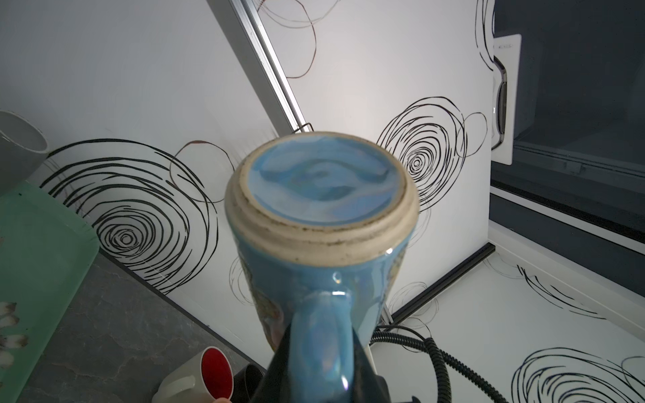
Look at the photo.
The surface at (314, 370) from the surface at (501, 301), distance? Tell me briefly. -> Between the surface at (314, 370) and the surface at (501, 301), the distance is 100.5 centimetres.
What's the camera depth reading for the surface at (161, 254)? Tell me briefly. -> The distance between the lens and the surface at (161, 254) is 47.6 centimetres.
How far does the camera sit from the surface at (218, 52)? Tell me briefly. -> From the viewpoint of this photo, the surface at (218, 52) is 38.9 centimetres away.
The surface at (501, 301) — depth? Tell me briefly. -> In this image, the depth of the surface at (501, 301) is roughly 79.0 centimetres.
